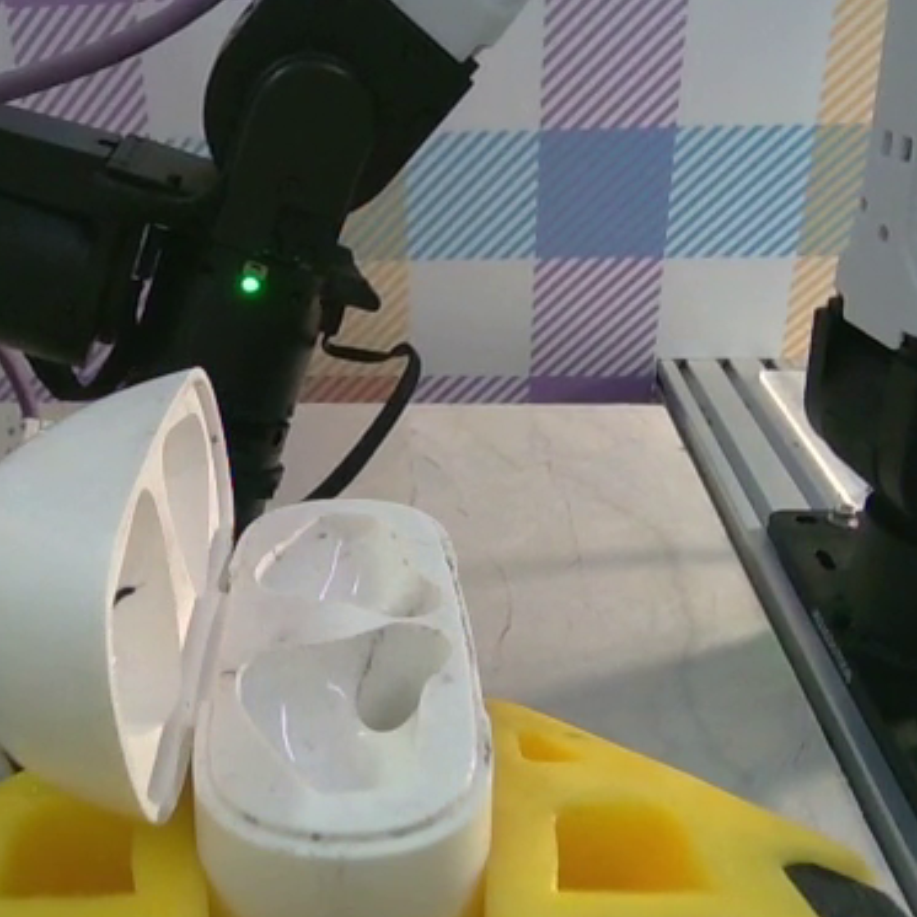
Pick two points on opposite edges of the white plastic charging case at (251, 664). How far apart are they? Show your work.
Physical span ≈ 4.4 cm
Endpoints: (18, 451), (480, 874)
Span in the image = √((480 - 18)² + (874 - 451)²) = 626 px
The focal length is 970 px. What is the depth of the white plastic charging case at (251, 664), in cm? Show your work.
Distance from the camera = focal length · physical span / span in the image = 970 · 4.4 / 626 = 6.8 cm
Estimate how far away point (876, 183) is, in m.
0.33
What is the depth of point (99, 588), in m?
0.06
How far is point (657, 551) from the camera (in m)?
0.47
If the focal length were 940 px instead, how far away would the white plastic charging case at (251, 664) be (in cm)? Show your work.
Distance from the camera = focal length · physical span / span in the image = 940 · 4.4 / 626 = 6.6 cm
